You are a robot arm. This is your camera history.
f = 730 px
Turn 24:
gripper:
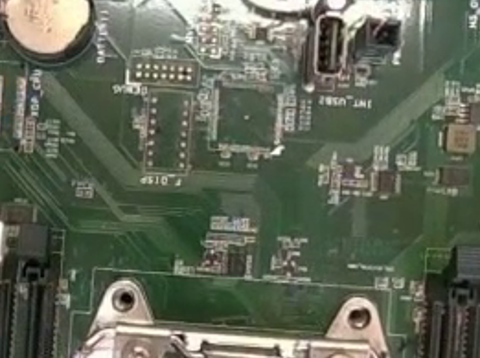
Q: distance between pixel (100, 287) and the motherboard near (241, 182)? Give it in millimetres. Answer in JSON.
{"estimate_mm": 42}

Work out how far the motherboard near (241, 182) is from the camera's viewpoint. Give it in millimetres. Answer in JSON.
{"estimate_mm": 175}

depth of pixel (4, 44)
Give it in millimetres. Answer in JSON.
{"estimate_mm": 173}

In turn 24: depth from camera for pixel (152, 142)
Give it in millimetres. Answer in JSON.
{"estimate_mm": 174}

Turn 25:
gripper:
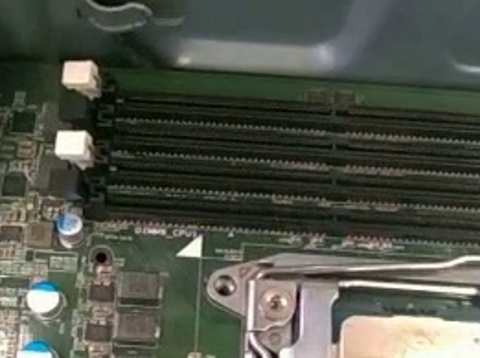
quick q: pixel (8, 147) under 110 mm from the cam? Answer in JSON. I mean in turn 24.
{"estimate": false}

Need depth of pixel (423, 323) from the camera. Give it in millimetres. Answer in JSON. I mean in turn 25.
{"estimate_mm": 180}

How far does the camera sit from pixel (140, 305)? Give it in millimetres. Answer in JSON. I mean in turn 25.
{"estimate_mm": 180}

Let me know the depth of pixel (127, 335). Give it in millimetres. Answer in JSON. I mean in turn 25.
{"estimate_mm": 172}

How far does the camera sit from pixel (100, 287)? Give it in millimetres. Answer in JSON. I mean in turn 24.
{"estimate_mm": 171}

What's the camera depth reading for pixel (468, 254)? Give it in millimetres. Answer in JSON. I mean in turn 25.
{"estimate_mm": 196}

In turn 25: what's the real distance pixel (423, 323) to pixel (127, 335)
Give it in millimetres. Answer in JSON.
{"estimate_mm": 72}

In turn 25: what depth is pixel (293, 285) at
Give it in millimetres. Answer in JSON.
{"estimate_mm": 182}

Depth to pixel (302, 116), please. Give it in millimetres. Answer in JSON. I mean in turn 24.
{"estimate_mm": 178}

